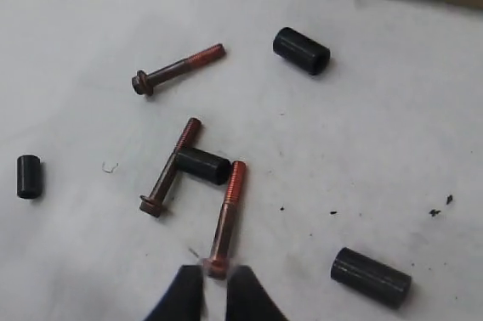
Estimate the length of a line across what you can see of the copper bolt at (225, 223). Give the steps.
Actual size ≈ 7.4 cm
Opposite edges: (213, 277), (239, 161)
Size in the image = √((239 - 213)² + (277 - 161)²) = 119 px
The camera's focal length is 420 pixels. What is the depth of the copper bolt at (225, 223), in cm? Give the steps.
Depth = focal length × actual size / size in the image = 420 × 7.4 / 119 = 26.1 cm
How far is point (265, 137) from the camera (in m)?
0.269
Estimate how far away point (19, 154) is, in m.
0.385
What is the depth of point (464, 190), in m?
0.207
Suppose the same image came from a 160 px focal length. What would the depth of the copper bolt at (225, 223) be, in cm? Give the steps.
Depth = focal length × actual size / size in the image = 160 × 7.4 / 119 = 9.9 cm
